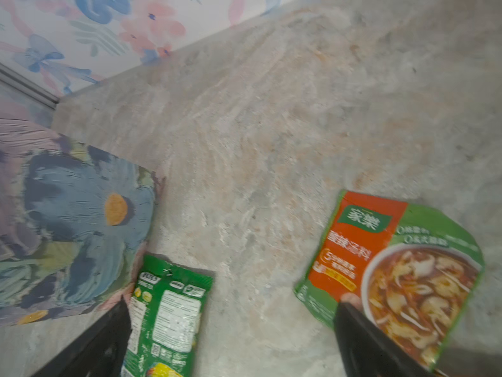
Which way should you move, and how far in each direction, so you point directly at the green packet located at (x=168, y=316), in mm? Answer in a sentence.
In the plane normal to the approach direction, the tool must move to align with the green packet located at (x=168, y=316) by 82 millimetres to the left and 174 millimetres down.
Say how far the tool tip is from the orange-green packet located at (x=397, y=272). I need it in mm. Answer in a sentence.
The distance from the fingertips to the orange-green packet located at (x=397, y=272) is 194 millimetres.
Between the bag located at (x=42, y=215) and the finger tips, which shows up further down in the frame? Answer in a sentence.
The finger tips are further down in the frame.
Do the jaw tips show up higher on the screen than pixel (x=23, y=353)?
Yep.
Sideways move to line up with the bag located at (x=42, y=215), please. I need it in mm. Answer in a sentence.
Measured sideways from the fingers, the position of the bag located at (x=42, y=215) is 155 millimetres to the left.
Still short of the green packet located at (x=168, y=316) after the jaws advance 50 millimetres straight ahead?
yep
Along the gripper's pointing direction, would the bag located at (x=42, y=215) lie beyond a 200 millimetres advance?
nope
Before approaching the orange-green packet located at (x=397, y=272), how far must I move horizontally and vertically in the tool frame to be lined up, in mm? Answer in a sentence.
Aligning the claw with the orange-green packet located at (x=397, y=272) in the gripper's own frame takes 159 millimetres to the right and 69 millimetres down.
